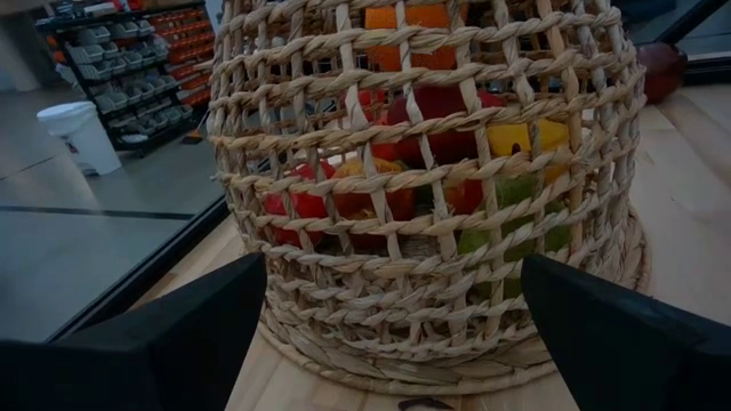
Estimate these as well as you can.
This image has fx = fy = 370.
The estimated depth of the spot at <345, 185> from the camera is seven inches.
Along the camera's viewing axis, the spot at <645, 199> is fourteen inches out.
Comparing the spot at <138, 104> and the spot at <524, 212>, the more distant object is the spot at <138, 104>.
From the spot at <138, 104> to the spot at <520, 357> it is one hundred eighty-seven inches.
